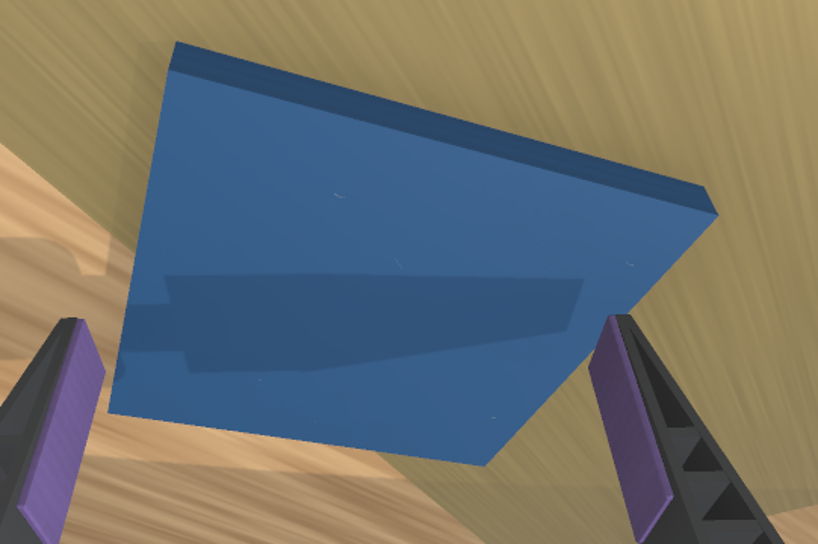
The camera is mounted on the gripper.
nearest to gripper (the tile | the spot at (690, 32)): tile
